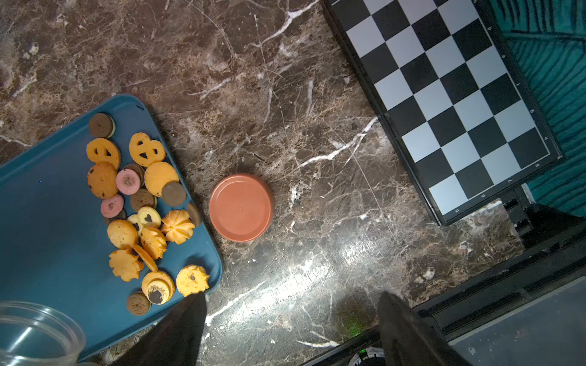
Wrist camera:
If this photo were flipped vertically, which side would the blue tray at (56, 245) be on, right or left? Left
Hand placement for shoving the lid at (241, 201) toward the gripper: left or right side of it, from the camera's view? Left
